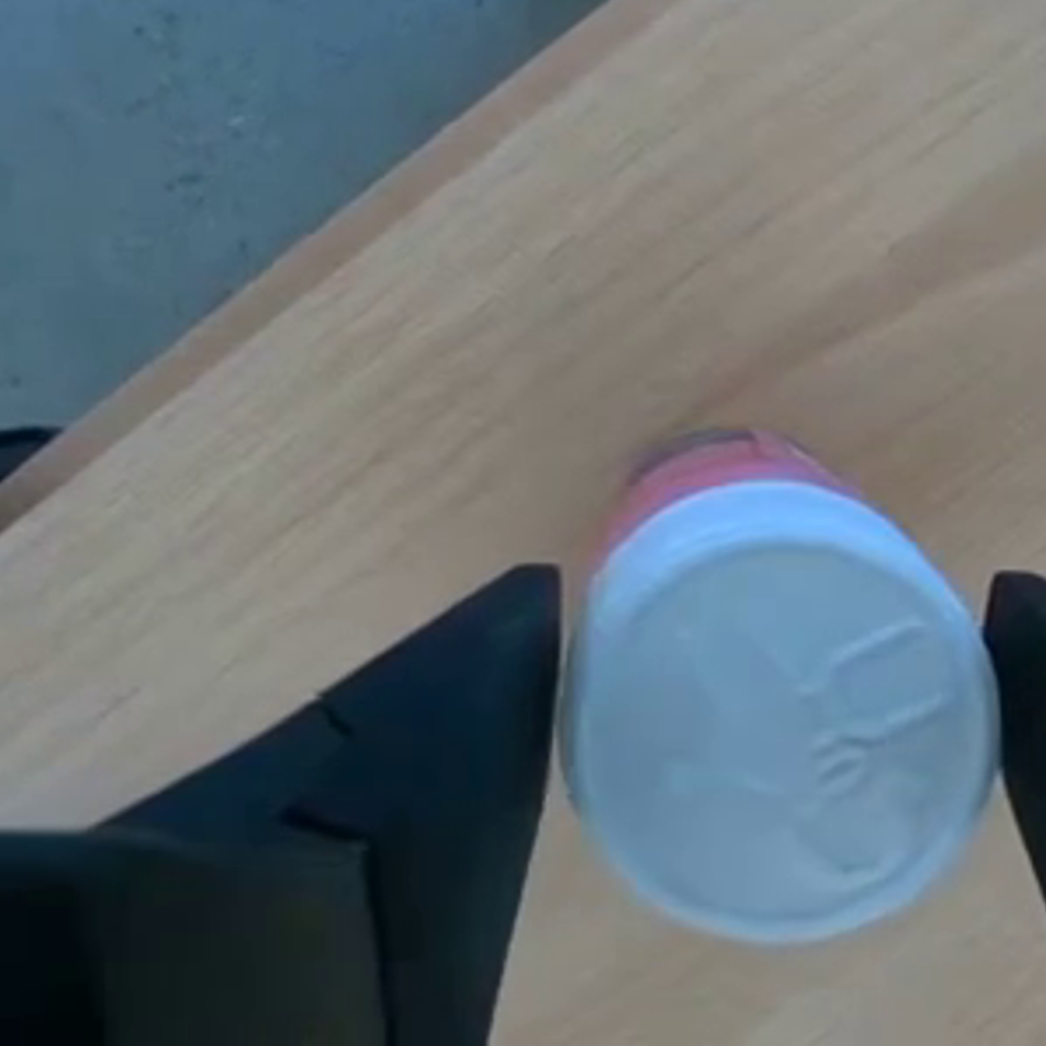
- width of the white cap at pixel column 778, row 697?
- Around 3.7 centimetres across.
- What's the camera's distance to the white cap at pixel column 778, row 697?
- 9.7 centimetres or so.
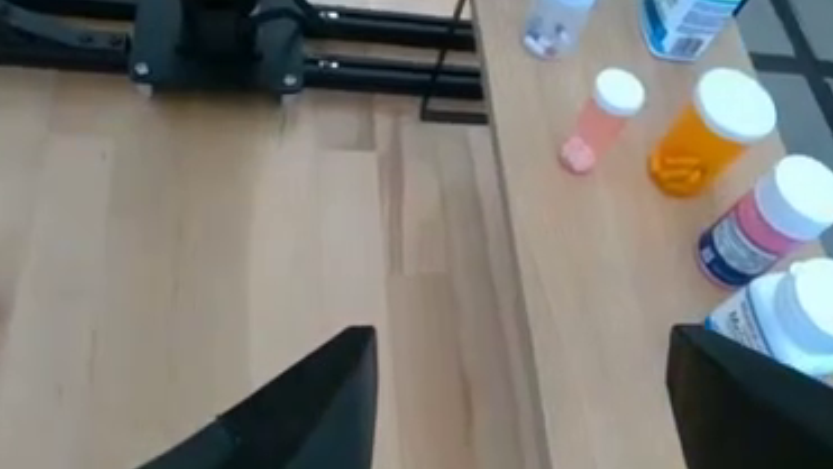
- What's the camera's distance to the white cap at pixel column 730, row 95?
- 37.8 centimetres or so.
